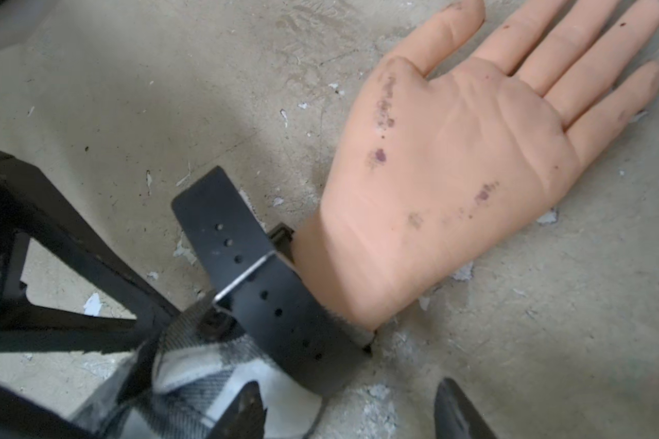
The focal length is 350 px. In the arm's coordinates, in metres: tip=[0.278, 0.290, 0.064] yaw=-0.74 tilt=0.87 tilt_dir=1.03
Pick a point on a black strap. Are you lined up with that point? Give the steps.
Black strap: pixel (294, 330)
Spot straight below the gripper: (377, 384)
Gap right in the picture ~ -0.016 m
Gap up in the picture ~ 0.017 m
Picture right, in the arm's axes = (cos(yaw), sin(yaw)) = (cos(-0.74), sin(-0.74)) = (0.738, -0.674)
Picture up, in the arm's axes = (-sin(yaw), cos(yaw)) = (0.674, 0.738)
Move = gap right * picture right + gap up * picture up = -0.016 * (0.738, -0.674) + 0.017 * (0.674, 0.738) = (0.000, 0.023) m
Target = tip + move = (0.278, 0.290) + (0.000, 0.023) = (0.278, 0.313) m
Length of the move = sqrt(0.000**2 + 0.023**2) = 0.023 m
Lined up (within 0.02 m)? 0.023 >= 0.02, so no
